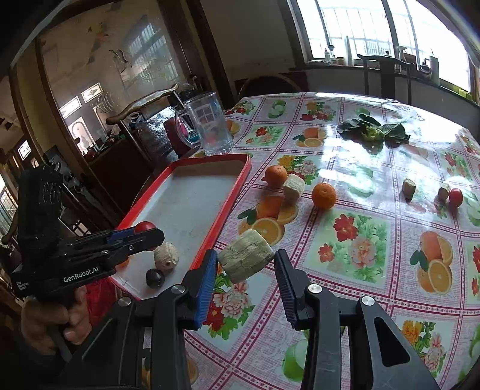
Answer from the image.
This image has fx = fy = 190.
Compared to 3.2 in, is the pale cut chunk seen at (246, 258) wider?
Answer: No.
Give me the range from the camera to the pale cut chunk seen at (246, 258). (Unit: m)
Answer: Roughly 0.115 m.
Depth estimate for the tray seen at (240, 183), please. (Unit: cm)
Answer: Roughly 29.9 cm.
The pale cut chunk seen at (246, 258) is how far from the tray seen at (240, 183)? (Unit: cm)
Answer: Roughly 19.7 cm.
